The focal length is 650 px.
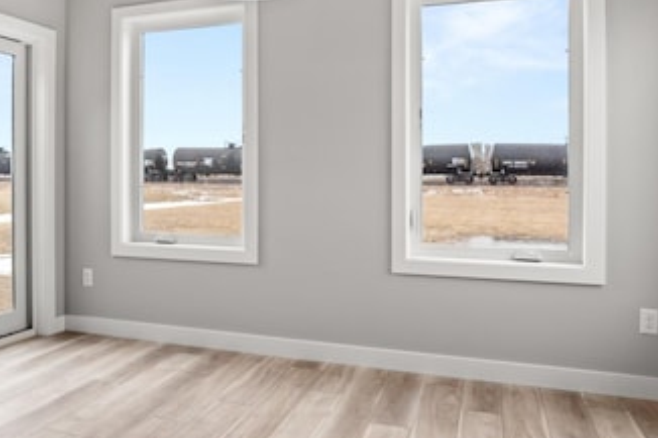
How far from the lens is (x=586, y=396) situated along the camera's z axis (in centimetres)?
362

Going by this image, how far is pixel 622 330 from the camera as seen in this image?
12.0ft

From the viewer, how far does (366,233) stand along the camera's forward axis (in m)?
3.94

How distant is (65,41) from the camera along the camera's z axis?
173 inches

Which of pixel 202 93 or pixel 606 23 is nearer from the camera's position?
pixel 606 23

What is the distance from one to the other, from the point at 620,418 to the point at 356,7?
253 cm

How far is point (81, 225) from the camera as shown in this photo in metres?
4.44

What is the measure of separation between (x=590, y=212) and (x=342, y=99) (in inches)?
57.5

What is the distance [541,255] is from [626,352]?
0.62 metres

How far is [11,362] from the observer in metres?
3.68

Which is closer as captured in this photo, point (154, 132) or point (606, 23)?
point (606, 23)

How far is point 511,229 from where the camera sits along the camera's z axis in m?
3.90

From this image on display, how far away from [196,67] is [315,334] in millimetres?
1923

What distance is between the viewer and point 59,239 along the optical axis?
174 inches

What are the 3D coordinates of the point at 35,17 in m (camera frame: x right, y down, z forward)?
(-1.98, -1.36, 4.08)

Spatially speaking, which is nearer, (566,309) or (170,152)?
(566,309)

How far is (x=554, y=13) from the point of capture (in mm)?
3758

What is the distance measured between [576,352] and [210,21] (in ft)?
9.64

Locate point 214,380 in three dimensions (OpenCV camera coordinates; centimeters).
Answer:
(-64, 89, 359)

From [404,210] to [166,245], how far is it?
5.29ft

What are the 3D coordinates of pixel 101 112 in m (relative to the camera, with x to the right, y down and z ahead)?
(-1.60, -0.75, 4.36)
